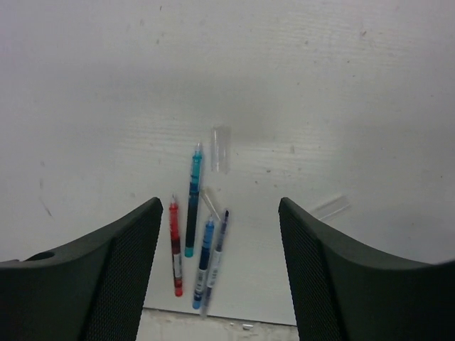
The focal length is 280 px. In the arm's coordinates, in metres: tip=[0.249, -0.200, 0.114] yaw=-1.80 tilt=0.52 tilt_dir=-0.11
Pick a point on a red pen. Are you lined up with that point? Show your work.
Red pen: at (174, 206)
Going straight down, the gripper lands at: (230, 159)
Error right in the image ~ -0.055 m
Error up in the image ~ -0.049 m
Image right, in the arm's axes = (cos(yaw), sin(yaw)) = (cos(-1.80), sin(-1.80)) = (-0.227, -0.974)
Image up, in the arm's axes = (-sin(yaw), cos(yaw)) = (0.974, -0.227)
Move = error right * image right + error up * image up = -0.055 * (-0.227, -0.974) + (-0.049) * (0.974, -0.227) = (-0.035, 0.065) m
Target = tip + move = (0.249, -0.200) + (-0.035, 0.065) = (0.214, -0.135) m
Length of the move = sqrt((-0.035)**2 + 0.065**2) = 0.074 m
Lined up (within 0.02 m)? 0.074 >= 0.02, so no
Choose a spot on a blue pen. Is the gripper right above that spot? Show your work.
Blue pen: at (201, 273)
Going straight down, the gripper lands at: (230, 159)
Error right in the image ~ -0.030 m
Error up in the image ~ -0.128 m
Image right, in the arm's axes = (cos(yaw), sin(yaw)) = (cos(-1.80), sin(-1.80)) = (-0.227, -0.974)
Image up, in the arm's axes = (-sin(yaw), cos(yaw)) = (0.974, -0.227)
Move = error right * image right + error up * image up = -0.030 * (-0.227, -0.974) + (-0.128) * (0.974, -0.227) = (-0.118, 0.058) m
Target = tip + move = (0.249, -0.200) + (-0.118, 0.058) = (0.131, -0.142) m
Length of the move = sqrt((-0.118)**2 + 0.058**2) = 0.131 m
Lined up (within 0.02 m)? 0.131 >= 0.02, so no
